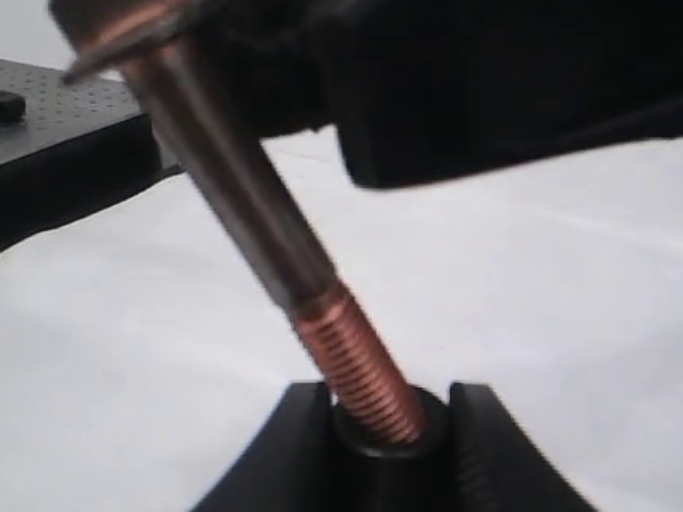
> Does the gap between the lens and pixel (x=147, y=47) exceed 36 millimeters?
yes
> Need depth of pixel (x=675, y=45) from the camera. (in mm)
90
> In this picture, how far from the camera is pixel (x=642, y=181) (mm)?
704
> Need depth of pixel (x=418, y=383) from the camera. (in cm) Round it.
53
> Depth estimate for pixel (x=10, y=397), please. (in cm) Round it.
52
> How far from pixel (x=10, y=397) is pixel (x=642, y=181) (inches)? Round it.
21
